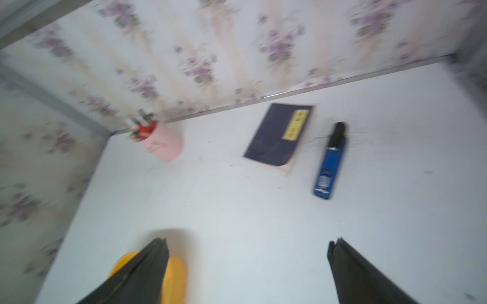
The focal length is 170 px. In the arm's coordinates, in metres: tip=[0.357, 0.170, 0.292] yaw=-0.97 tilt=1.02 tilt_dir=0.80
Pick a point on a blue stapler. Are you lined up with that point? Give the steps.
Blue stapler: at (333, 153)
Going straight down, the gripper lands at: (290, 255)
Gap right in the image ≈ 0.114 m
Gap up in the image ≈ 0.174 m
Image right, in the arm's axes = (cos(yaw), sin(yaw)) = (cos(-0.97), sin(-0.97)) = (0.565, -0.825)
Image up, in the arm's axes = (-sin(yaw), cos(yaw)) = (0.825, 0.565)
Move = gap right · image right + gap up · image up = 0.114 · (0.565, -0.825) + 0.174 · (0.825, 0.565) = (0.208, 0.004) m
Goal = tip + move = (0.357, 0.170) + (0.208, 0.004) = (0.565, 0.174) m
Length of the move = √(0.208² + 0.004²) = 0.208 m
Lined up (within 0.02 m)? 0.208 ≥ 0.02, so no
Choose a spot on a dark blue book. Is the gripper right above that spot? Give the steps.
Dark blue book: at (273, 147)
Going straight down, the gripper lands at: (290, 255)
Gap right in the image ≈ -0.014 m
Gap up in the image ≈ 0.224 m
Image right, in the arm's axes = (cos(yaw), sin(yaw)) = (cos(-0.97), sin(-0.97)) = (0.565, -0.825)
Image up, in the arm's axes = (-sin(yaw), cos(yaw)) = (0.825, 0.565)
Move = gap right · image right + gap up · image up = -0.014 · (0.565, -0.825) + 0.224 · (0.825, 0.565) = (0.177, 0.138) m
Goal = tip + move = (0.357, 0.170) + (0.177, 0.138) = (0.534, 0.308) m
Length of the move = √(0.177² + 0.138²) = 0.224 m
Lined up (within 0.02 m)? 0.224 ≥ 0.02, so no
